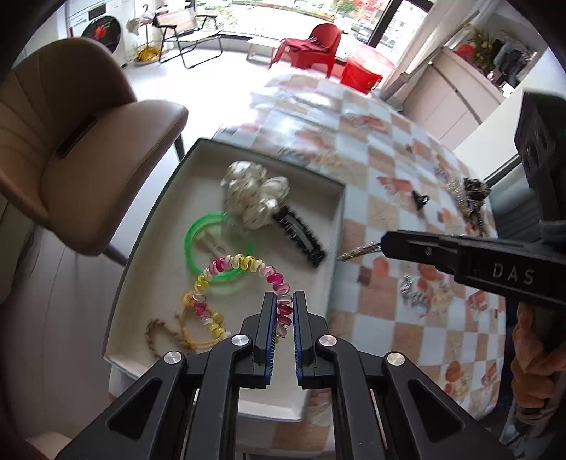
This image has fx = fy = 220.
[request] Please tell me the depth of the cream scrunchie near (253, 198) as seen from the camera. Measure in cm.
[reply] 21.9
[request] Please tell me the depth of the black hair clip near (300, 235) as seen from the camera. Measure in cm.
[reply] 25.3
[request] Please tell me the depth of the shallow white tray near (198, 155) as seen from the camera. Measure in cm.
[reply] 25.9
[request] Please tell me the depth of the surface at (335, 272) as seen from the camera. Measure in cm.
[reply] 26.8
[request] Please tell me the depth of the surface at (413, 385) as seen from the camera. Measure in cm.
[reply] 5.3
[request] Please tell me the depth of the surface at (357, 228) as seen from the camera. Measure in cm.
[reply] 30.1
